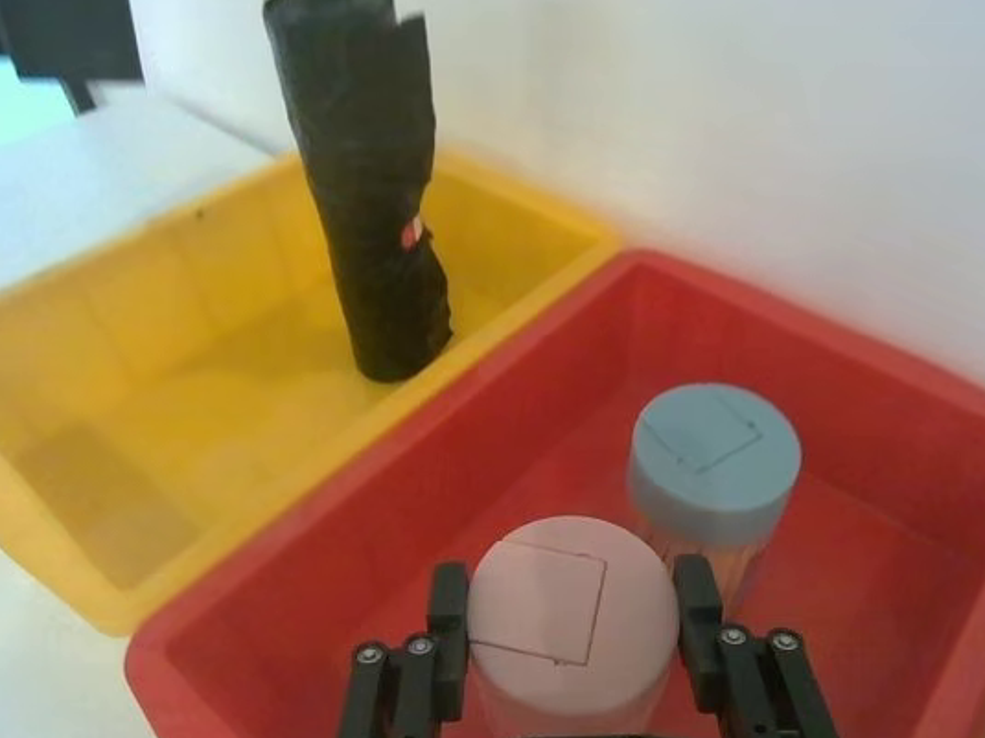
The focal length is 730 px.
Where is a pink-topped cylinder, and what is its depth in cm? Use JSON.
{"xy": [566, 619], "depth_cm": 16.5}
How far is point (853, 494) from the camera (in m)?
0.294
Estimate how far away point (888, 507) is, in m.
0.286
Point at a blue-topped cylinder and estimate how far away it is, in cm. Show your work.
Position in the image: (711, 468)
Endpoints: (631, 450), (777, 520)
Size in pixels = sqrt((777 - 631)**2 + (520 - 450)**2) = 162 px
Real size ~ 4.6 cm
Distance = focal length * real size / size in pixels = 730 * 4.6 / 162 = 20.7 cm
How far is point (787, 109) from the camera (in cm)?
25.5
